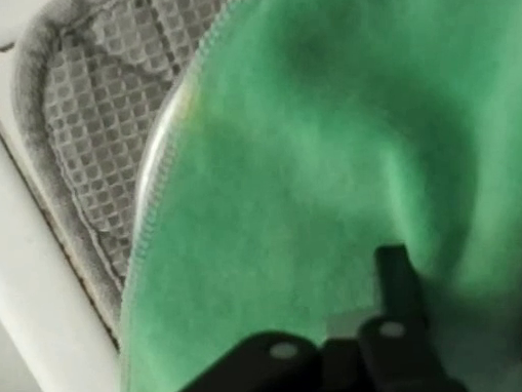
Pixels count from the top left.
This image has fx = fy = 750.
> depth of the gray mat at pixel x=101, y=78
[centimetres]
About 20.0 centimetres from the camera.
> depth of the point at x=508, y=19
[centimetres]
About 14.4 centimetres from the camera.
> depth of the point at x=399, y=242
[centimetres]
About 15.8 centimetres from the camera.
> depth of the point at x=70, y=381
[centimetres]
About 24.3 centimetres from the camera.
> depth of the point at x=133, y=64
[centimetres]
About 19.9 centimetres from the camera.
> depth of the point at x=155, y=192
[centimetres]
About 18.1 centimetres from the camera.
